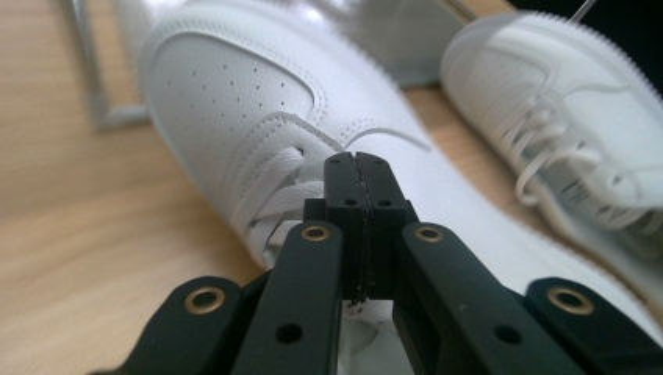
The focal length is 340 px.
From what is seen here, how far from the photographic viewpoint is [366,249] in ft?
0.29

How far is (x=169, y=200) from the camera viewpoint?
201 millimetres

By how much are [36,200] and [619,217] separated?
1.232ft

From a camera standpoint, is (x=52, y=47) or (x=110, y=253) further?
(x=52, y=47)

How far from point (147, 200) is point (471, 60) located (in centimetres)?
27.9

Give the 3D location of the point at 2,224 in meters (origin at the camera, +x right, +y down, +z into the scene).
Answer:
(-0.165, 0.018, 0.169)

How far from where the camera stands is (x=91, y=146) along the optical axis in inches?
8.17

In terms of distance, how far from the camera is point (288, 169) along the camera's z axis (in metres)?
0.14

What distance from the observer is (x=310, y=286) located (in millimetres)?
61

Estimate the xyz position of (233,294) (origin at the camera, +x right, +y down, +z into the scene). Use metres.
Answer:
(-0.018, 0.020, 0.062)

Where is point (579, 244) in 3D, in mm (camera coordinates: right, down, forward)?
(199, 46, 270)

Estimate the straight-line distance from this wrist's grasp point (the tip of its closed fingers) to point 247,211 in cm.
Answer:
6.5

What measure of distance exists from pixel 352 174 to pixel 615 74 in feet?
0.85

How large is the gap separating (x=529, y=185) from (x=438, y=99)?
0.13m

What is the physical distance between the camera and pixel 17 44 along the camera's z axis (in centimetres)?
23.7

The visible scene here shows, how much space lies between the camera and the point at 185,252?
0.19 meters

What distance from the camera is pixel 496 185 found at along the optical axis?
0.963 feet

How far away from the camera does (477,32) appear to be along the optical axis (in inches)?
11.50

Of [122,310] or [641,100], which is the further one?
[641,100]

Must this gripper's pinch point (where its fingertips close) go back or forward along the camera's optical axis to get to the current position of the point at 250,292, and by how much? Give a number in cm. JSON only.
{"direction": "back", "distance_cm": 4.3}

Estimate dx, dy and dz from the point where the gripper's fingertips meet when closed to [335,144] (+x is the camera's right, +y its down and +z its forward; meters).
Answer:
(-0.008, -0.020, 0.028)

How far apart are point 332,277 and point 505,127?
272 mm

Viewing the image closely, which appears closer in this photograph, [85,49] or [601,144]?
[85,49]

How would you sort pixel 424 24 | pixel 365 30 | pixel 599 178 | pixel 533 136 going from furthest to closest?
1. pixel 424 24
2. pixel 365 30
3. pixel 533 136
4. pixel 599 178

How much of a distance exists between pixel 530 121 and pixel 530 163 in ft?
0.11

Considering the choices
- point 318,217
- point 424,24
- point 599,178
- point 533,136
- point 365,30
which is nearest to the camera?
point 318,217

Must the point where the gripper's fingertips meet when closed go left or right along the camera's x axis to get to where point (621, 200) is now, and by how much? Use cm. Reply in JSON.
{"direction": "right", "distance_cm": 18.2}
